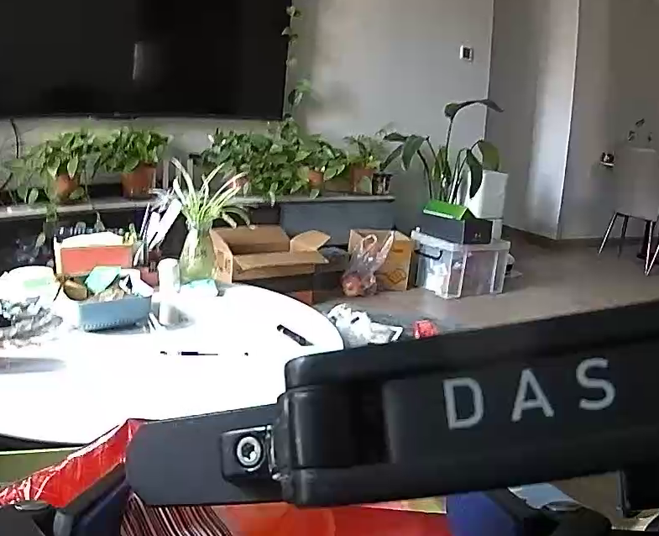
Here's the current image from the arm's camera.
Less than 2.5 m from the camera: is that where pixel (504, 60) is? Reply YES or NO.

NO

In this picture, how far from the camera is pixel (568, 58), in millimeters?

4002 mm

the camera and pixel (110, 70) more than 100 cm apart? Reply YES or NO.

YES

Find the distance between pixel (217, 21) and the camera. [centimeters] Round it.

253 cm

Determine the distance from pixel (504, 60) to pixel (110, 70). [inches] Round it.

103 in

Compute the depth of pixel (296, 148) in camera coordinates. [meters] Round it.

2.78 m

